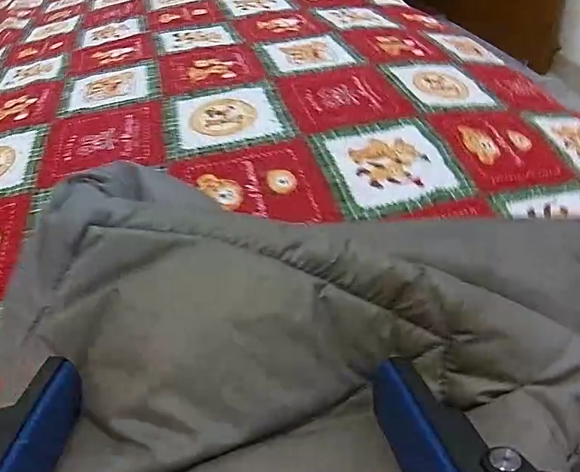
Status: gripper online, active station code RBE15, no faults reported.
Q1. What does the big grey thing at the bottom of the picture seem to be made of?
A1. Padded synthetic fabric

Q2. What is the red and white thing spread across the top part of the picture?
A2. A festive patterned tablecloth

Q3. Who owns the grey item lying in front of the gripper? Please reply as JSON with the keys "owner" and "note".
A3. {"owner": null, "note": "The photo can't show who owns it."}

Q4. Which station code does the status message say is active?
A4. The active station code is RBE15.

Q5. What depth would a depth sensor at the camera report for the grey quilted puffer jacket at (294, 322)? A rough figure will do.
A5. Approx. 11 centimeters.

